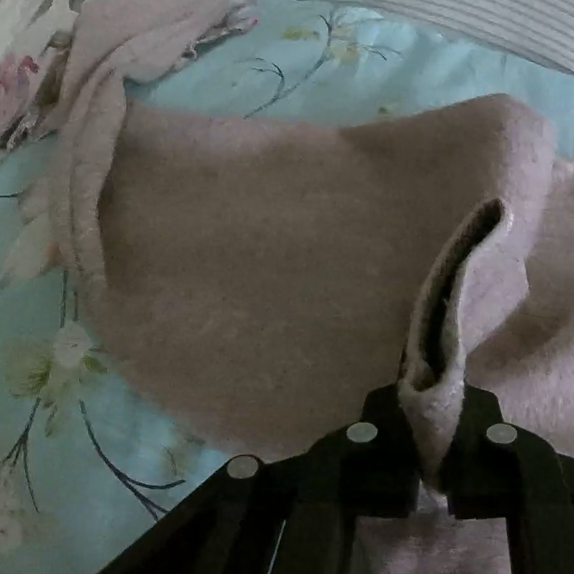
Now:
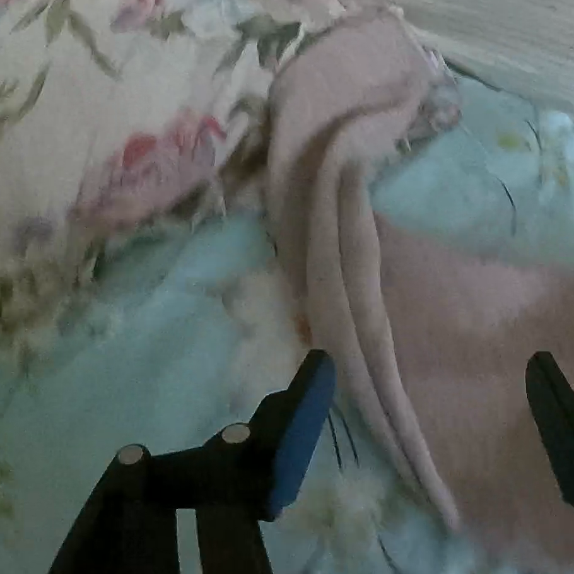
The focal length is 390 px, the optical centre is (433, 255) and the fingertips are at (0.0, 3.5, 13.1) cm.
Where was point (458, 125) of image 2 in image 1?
[252, 30]
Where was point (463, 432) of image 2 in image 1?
[171, 285]
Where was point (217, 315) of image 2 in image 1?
[10, 213]
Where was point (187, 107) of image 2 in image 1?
[10, 51]
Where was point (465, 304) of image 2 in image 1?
[201, 163]
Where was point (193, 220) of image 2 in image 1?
[9, 142]
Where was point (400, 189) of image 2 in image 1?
[173, 84]
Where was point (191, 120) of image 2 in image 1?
[13, 62]
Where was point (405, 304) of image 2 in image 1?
[141, 171]
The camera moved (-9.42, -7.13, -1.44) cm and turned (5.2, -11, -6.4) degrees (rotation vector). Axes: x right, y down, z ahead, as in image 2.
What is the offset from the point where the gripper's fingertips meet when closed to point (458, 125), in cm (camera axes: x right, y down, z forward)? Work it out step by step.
In image 1: (252, 30)
Lens distortion: too large to triangulate
Depth by eye ≈ 33.8 cm
Right of the camera ≈ 2.3 cm
Down from the camera ≈ -11.7 cm
From the fingertips = (right, down, depth) - fingertips = (2.3, -11.7, 33.8) - (0.0, 3.5, 13.1) = (2.3, -15.2, 20.7) cm
Would closing now pinch that exact spot? no
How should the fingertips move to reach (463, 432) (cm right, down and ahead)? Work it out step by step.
In image 1: (171, 285)
Lens distortion: too large to triangulate
Depth by eye ≈ 18.8 cm
Right of the camera ≈ 1.6 cm
Down from the camera ≈ 9.2 cm
From the fingertips = (right, down, depth) - fingertips = (1.6, 9.2, 18.8) - (0.0, 3.5, 13.1) = (1.6, 5.7, 5.7) cm
Would closing now pinch that exact spot? no
